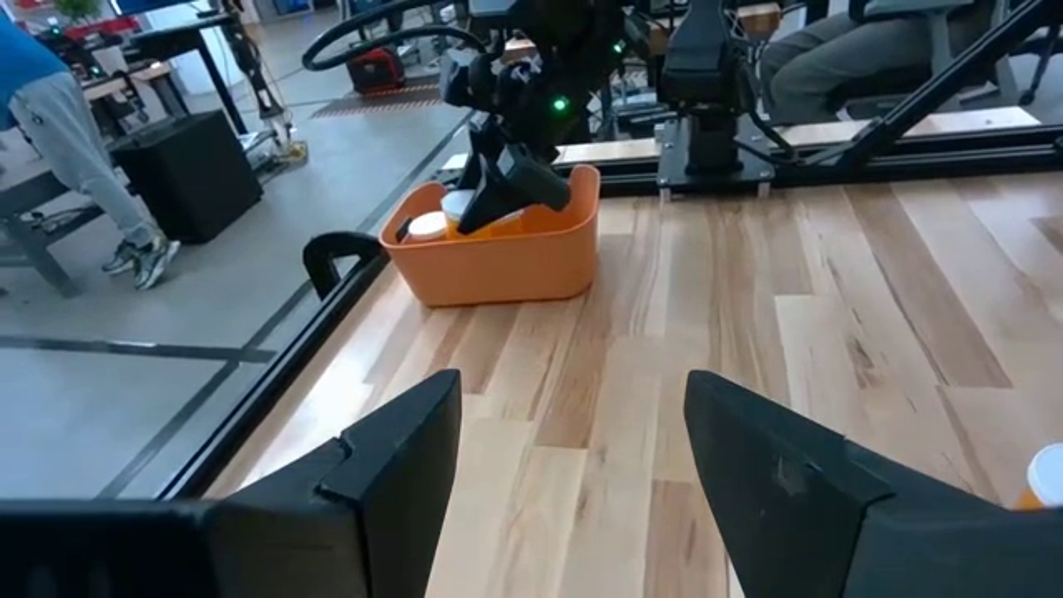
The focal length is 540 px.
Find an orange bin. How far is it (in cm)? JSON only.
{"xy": [537, 264], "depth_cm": 46.8}
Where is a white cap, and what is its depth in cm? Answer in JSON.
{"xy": [426, 230], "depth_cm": 51.8}
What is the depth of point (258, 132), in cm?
365.3
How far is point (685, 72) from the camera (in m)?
0.534
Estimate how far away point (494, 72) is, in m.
0.420
